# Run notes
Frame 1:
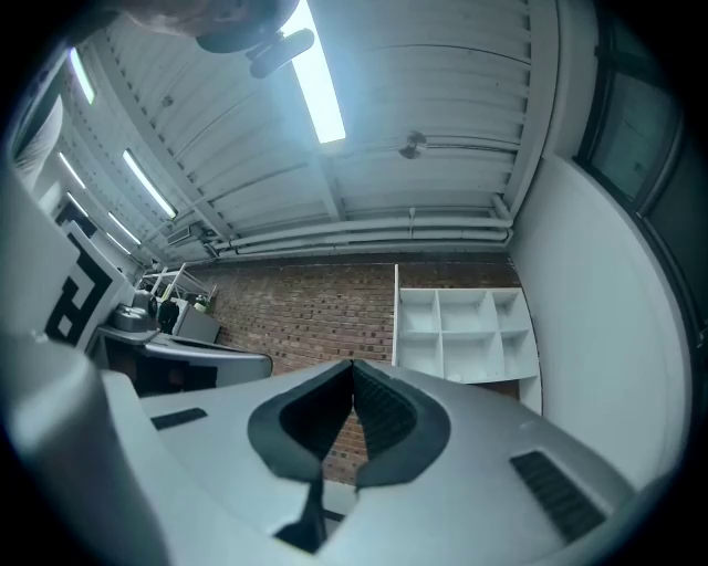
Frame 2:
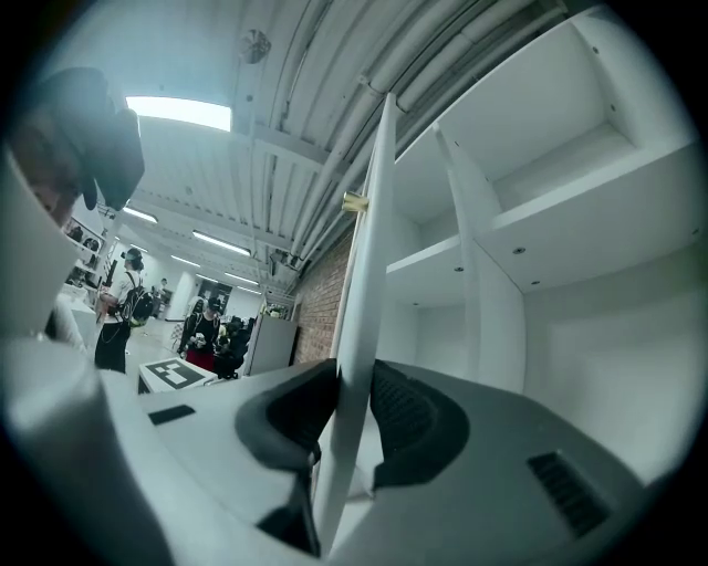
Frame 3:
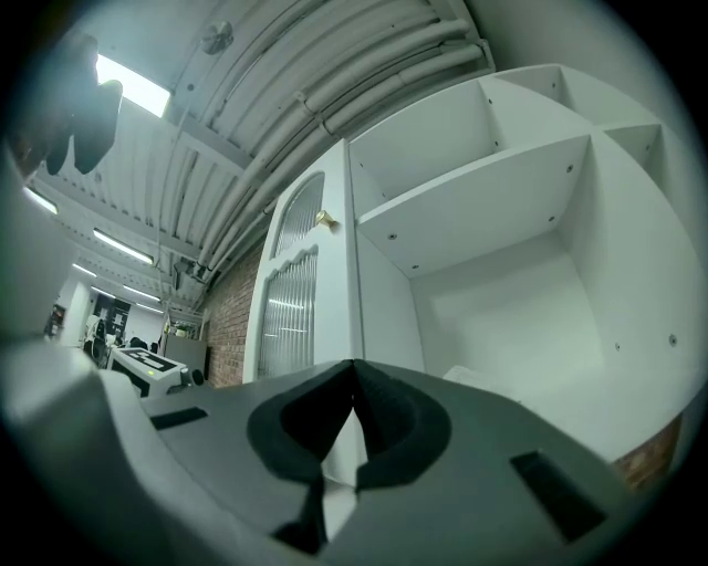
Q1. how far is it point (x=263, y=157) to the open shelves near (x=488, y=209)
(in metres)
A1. 1.19m

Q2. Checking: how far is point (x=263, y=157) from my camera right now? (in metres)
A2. 0.82m

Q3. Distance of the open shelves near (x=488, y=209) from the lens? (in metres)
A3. 0.20m

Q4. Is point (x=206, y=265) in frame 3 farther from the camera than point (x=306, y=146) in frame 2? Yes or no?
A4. yes

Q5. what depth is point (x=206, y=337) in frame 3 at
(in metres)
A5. 1.89m

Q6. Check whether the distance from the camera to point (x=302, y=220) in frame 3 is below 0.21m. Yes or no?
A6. no

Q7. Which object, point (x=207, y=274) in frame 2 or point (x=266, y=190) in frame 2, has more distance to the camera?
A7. point (x=207, y=274) in frame 2

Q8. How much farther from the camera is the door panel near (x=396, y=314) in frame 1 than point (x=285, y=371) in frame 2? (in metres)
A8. 0.74m

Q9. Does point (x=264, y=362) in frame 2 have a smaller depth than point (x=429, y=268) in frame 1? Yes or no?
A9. no

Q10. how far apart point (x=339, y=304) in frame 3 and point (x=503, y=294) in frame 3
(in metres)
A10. 0.32m

